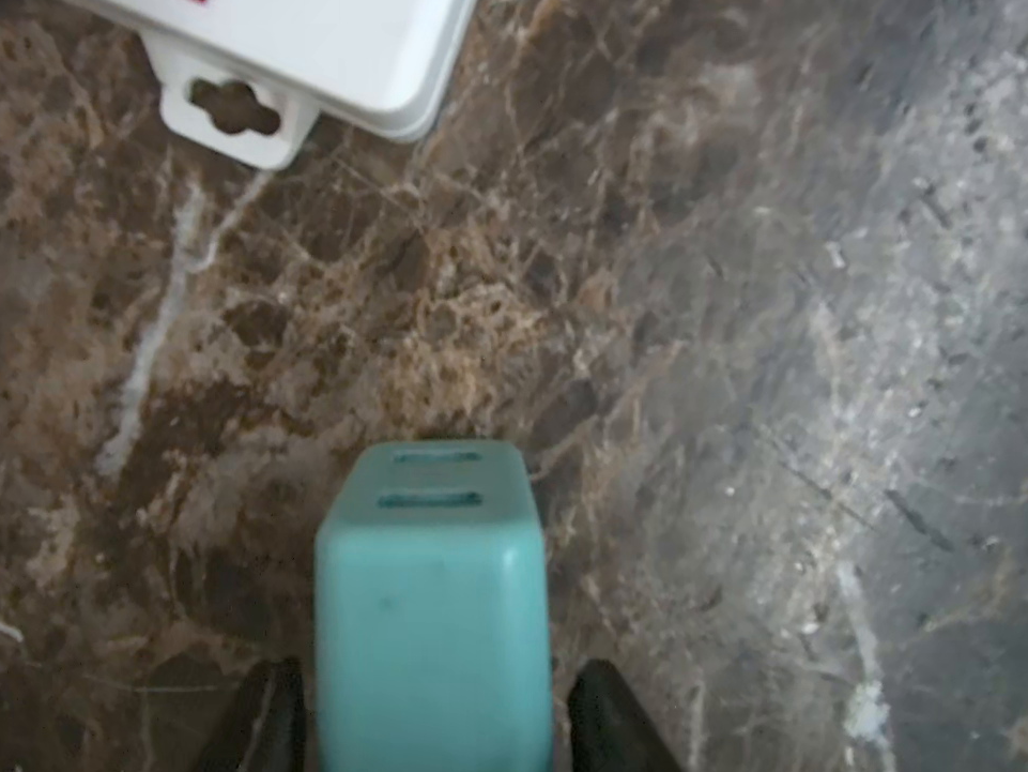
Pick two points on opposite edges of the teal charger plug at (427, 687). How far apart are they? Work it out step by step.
Actual size ~ 2.5 cm
Edges: (318, 689), (551, 685)
Size in the image = sqrt((551 - 318)**2 + (689 - 685)**2) = 233 px
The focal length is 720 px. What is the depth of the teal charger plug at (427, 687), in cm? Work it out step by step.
Depth = focal length * actual size / size in the image = 720 * 2.5 / 233 = 7.7 cm
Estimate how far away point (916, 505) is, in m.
0.113
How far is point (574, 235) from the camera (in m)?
0.113
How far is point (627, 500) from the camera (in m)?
0.115
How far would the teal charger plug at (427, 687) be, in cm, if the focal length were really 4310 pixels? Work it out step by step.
Depth = focal length * actual size / size in the image = 4310 * 2.5 / 233 = 46.2 cm
